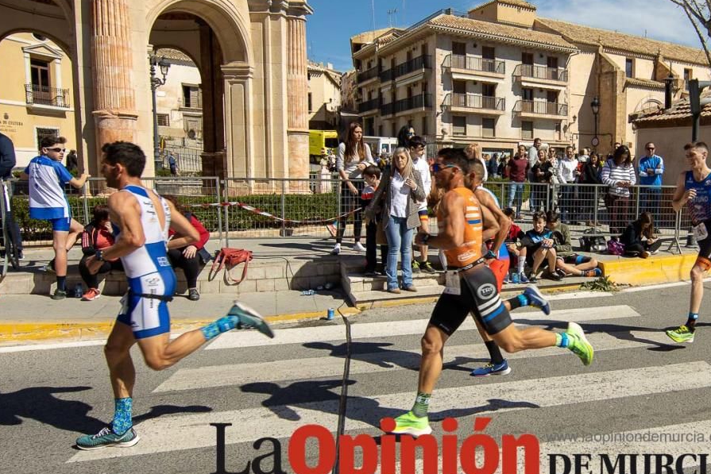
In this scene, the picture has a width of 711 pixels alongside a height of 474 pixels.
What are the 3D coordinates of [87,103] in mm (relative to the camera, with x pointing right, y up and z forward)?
(-5759, 2871, 11660)

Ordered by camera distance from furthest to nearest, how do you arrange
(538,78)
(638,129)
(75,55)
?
(538,78) → (638,129) → (75,55)

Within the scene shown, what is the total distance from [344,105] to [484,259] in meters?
69.7

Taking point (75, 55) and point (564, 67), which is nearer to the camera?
point (75, 55)

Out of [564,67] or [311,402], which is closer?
[311,402]

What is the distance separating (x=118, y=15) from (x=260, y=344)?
8.79 metres

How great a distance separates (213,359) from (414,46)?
5030 centimetres

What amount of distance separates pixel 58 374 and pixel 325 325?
295 cm

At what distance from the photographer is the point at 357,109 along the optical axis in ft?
211

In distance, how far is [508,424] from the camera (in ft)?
13.1

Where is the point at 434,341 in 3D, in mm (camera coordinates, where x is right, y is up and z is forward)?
(542, -718, 3839)

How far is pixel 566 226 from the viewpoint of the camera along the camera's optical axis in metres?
9.10

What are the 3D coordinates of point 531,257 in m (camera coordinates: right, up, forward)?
(2.77, -0.32, 8.76)

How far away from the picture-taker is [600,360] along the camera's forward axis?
5.28m

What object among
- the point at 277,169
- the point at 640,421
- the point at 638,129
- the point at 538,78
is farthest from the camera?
the point at 538,78

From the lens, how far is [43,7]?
16.1 meters

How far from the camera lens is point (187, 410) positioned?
4.24 metres

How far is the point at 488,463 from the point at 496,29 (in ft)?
178

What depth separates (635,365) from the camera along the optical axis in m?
5.16

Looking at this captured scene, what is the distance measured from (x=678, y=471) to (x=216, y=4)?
13451 mm

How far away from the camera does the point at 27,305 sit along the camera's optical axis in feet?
23.1

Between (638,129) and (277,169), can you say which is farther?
(638,129)

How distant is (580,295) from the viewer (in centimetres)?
807
